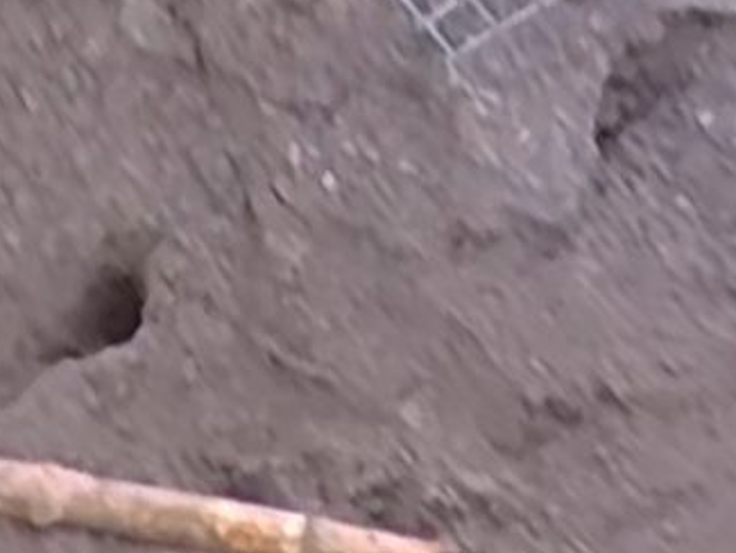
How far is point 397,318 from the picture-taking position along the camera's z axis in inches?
66.50

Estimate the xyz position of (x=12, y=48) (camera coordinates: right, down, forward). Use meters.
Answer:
(-0.369, -0.237, 1.780)

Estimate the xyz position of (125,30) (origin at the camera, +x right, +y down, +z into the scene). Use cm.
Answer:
(-25.1, -25.4, 176.9)

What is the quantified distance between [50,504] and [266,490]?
216 mm

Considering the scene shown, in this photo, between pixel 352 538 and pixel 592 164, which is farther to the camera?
pixel 592 164

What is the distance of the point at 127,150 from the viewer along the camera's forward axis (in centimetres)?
174.8

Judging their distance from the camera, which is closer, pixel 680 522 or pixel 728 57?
pixel 680 522

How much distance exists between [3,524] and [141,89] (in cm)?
46.2

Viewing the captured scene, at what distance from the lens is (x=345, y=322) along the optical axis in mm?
1684

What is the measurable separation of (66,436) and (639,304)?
59.0 centimetres

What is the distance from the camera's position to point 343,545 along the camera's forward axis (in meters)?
1.620

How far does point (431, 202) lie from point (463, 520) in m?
0.313

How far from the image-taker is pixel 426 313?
1.691 metres

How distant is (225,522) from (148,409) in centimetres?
15.8

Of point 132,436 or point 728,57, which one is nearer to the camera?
point 132,436

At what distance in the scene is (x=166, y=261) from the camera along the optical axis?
1.718 metres

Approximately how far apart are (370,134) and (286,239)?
0.137 m

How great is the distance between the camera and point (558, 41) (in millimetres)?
1794

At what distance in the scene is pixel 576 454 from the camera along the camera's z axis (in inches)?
66.70

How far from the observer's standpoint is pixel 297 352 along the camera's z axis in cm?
168.8

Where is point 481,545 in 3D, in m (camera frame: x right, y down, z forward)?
(0.108, 0.256, 1.637)
